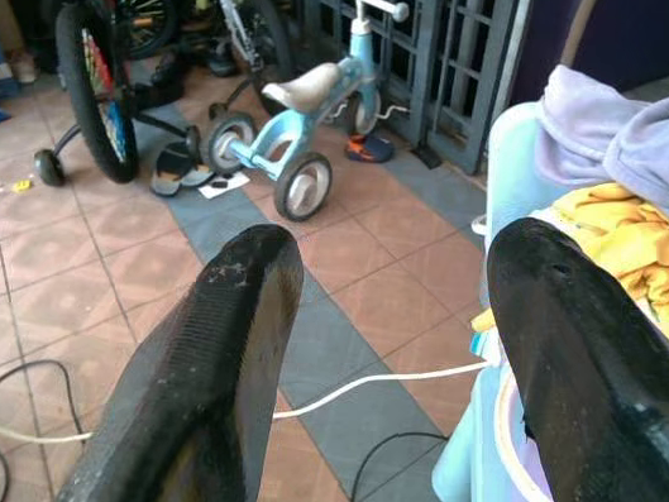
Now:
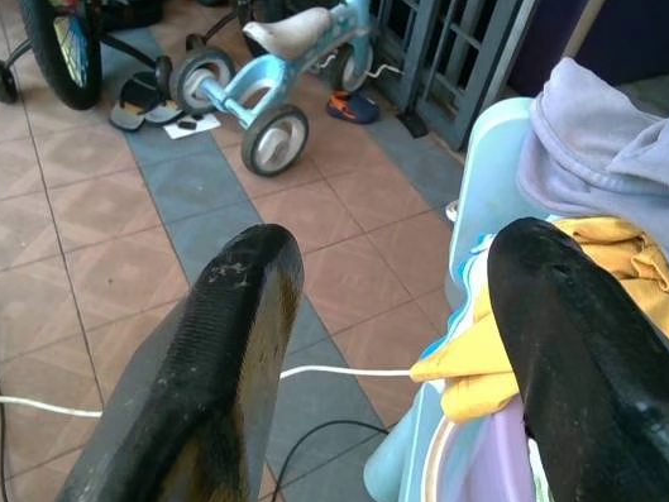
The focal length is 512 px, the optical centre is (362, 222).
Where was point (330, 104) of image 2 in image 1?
[348, 148]
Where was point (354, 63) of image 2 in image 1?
[365, 109]
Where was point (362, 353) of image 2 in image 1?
[412, 370]
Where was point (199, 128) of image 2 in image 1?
[230, 186]
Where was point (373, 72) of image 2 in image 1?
[383, 114]
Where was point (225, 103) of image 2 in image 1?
[253, 159]
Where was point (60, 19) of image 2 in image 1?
[101, 105]
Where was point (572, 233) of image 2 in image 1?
[585, 199]
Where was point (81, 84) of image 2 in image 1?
[122, 160]
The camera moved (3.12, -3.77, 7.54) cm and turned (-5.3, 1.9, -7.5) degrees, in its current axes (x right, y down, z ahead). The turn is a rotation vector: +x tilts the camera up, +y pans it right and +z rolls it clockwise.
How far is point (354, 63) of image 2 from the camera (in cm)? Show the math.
Same point in image 1: (365, 109)
Lens distortion: small
Without the rotation = (365, 109) rotated by (5.3, -1.9, 7.5) degrees = (366, 59)
Shift in x = 366 − 354 = 12 px
Pixels from centre = 366 − 362 = 4 px
Depth = (focal length × move right − pixels from centre × move ahead) ÷ shift = (512 × 3.12 − 4 × 7.54) ÷ 12 = (1597.44 − 30.16) ÷ 12 = 1567.28 ÷ 12 = 130.6 cm
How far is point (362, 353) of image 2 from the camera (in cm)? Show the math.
Same point in image 1: (412, 370)
Lens distortion: small
Without the rotation = (412, 370) rotated by (5.3, -1.9, 7.5) degrees = (378, 324)
Shift in y = 324 − 353 = -29 px
Pixels from centre = 324 − 222 = 102 px
Depth = (focal length × move down − pixels from centre × move ahead) ÷ shift = (512 × (-3.77) − 102 × 7.54) ÷ (-29) = (-1930.24 − 769.08) ÷ (-29) = -2699.32 ÷ (-29) = 93.1 cm
